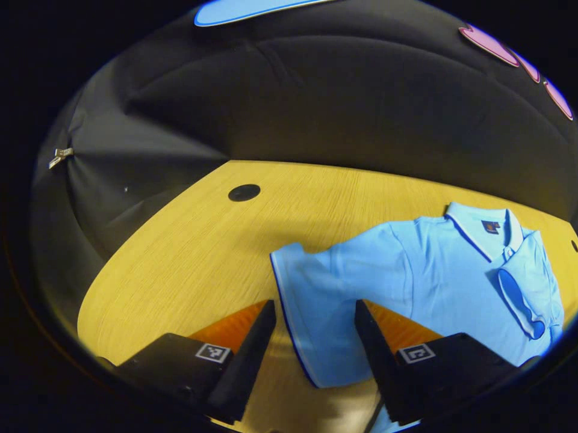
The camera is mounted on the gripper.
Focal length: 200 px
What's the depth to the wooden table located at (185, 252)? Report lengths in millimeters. 204 mm
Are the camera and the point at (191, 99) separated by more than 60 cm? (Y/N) N
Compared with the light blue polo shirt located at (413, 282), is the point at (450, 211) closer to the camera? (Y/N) N
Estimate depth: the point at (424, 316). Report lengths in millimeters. 107 mm
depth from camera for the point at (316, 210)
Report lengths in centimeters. 23.7 cm
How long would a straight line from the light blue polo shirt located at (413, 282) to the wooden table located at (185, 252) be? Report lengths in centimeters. 24.2 cm
